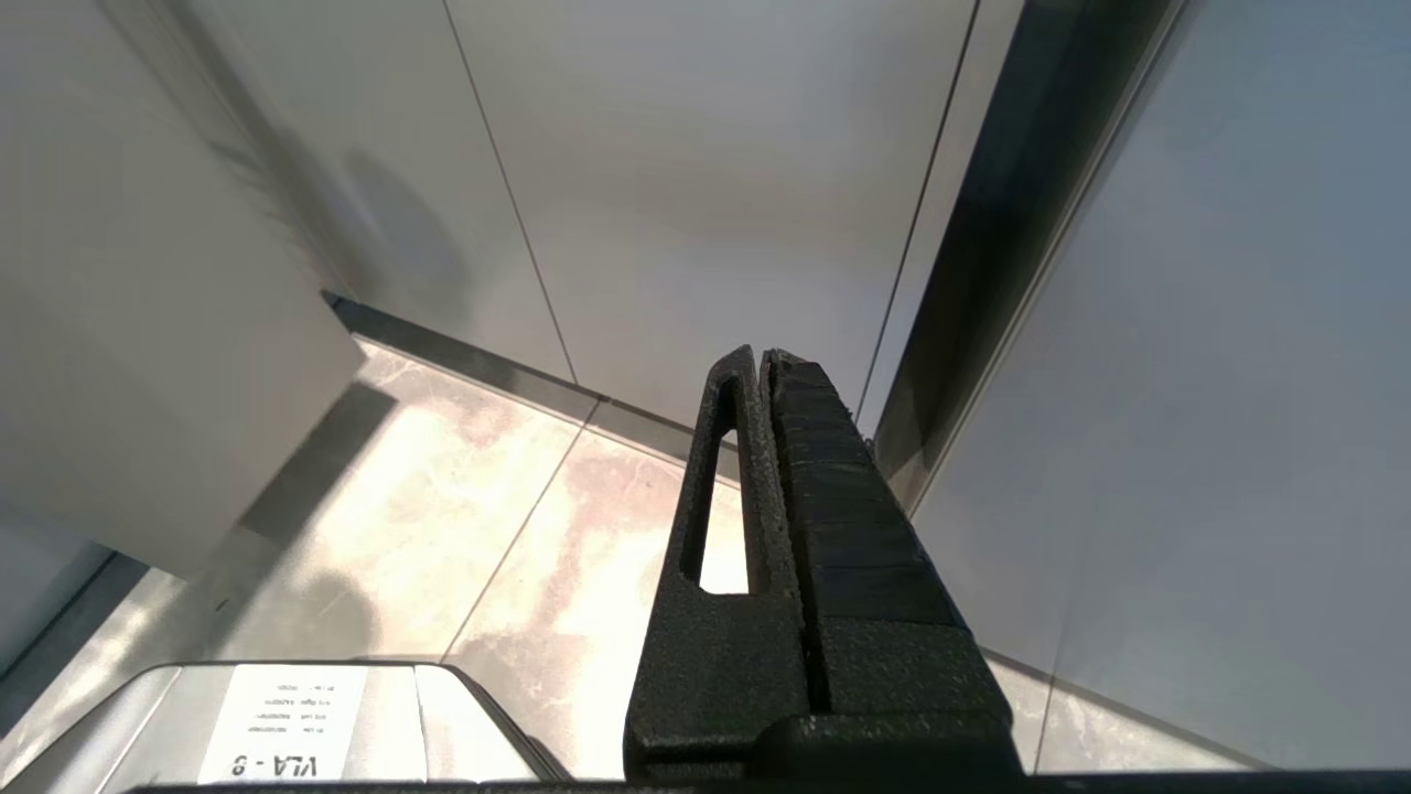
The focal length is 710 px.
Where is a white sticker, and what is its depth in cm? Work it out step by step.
Position in the image: (281, 737)
Edge pixels: (216, 724), (353, 724)
Size in pixels = 353 - 216 = 137 px
Physical size ≈ 10.3 cm
Depth = focal length * physical size / size in pixels = 710 * 10.3 / 137 = 53.4 cm
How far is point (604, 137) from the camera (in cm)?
48.0
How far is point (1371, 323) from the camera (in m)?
0.256
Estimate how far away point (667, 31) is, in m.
0.389
